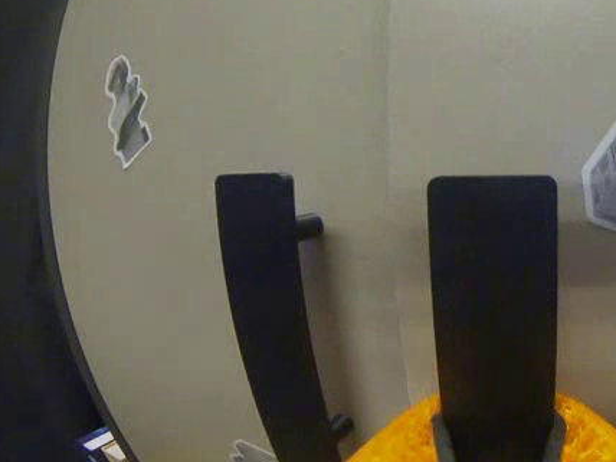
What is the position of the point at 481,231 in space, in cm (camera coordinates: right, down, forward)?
(3.7, 0.0, 9.5)

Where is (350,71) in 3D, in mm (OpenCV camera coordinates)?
(11, -61, 148)

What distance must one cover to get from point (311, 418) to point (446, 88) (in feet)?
0.430

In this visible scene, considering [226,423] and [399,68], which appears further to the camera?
[226,423]

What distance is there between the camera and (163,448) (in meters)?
0.274

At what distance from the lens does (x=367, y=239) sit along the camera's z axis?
156 millimetres

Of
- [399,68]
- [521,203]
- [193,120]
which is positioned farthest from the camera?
[193,120]

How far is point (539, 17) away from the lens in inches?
4.18

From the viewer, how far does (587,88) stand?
103mm

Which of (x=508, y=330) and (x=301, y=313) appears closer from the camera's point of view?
(x=508, y=330)

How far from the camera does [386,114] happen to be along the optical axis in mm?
141

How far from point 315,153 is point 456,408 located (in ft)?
0.341

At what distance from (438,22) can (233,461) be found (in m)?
0.260

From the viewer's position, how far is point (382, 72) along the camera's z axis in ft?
0.457

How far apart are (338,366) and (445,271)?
0.304 ft

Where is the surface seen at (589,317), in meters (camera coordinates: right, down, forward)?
(0.080, 0.031, 0.114)

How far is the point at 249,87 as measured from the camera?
17.2 centimetres

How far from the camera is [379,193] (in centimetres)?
15.0

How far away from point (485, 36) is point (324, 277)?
0.108m

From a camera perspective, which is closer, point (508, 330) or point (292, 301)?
point (508, 330)

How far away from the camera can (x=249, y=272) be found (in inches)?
5.71

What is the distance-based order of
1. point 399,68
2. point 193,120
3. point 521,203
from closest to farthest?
point 521,203 < point 399,68 < point 193,120

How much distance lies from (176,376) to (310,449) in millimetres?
106
